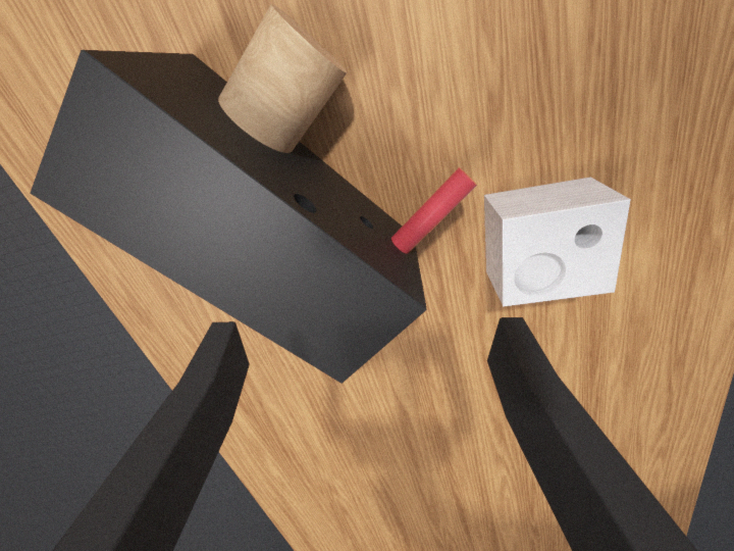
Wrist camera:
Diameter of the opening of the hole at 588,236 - 0.016 meters
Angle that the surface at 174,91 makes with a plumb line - 0 deg
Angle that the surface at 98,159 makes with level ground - 0 deg
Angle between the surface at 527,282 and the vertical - 90 deg
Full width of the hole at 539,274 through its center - 0.032 meters
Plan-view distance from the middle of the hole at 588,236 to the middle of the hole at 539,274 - 0.035 meters
